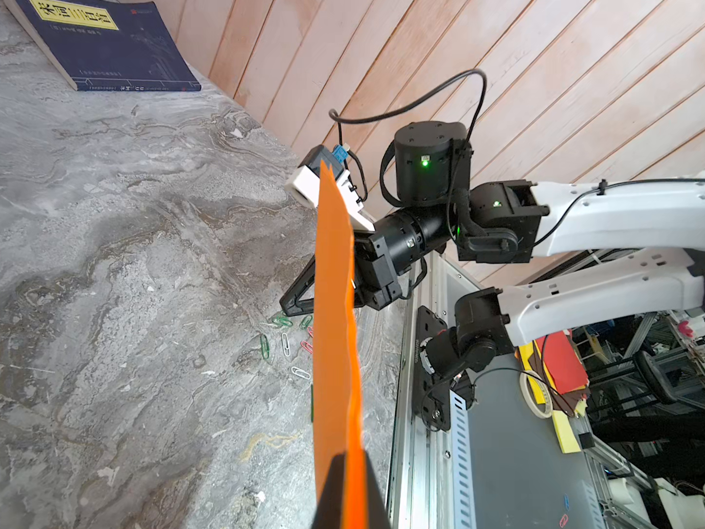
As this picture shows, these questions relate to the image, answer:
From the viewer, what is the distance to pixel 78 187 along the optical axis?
33.2 centimetres

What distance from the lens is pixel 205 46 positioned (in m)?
0.600

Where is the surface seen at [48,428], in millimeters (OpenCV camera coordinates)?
(-217, 110, 227)

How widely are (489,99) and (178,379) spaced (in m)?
0.599

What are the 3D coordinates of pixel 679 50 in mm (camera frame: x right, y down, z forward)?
(475, -290, 494)

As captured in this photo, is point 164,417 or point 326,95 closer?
point 164,417

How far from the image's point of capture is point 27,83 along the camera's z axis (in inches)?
14.16

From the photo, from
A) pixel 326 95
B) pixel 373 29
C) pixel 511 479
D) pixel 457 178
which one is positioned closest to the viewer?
pixel 457 178

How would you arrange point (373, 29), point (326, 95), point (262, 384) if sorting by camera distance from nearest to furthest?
1. point (262, 384)
2. point (373, 29)
3. point (326, 95)

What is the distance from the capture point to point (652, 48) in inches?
19.63

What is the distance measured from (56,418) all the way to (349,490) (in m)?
0.277

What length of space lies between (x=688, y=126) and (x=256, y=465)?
2.548ft

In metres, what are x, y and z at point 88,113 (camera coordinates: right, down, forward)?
(-0.307, -0.163, 0.386)

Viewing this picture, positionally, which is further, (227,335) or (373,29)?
(373,29)

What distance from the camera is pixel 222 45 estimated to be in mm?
594

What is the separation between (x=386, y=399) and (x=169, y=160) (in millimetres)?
402

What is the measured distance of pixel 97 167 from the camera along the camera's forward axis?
0.356 metres

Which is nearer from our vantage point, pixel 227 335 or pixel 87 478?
pixel 87 478

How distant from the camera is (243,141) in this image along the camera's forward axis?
1.747 ft

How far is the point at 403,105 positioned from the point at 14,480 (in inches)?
25.13

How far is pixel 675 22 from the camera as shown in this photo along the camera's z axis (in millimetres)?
478

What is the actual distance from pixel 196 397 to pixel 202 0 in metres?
0.597

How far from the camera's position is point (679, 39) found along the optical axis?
487 mm
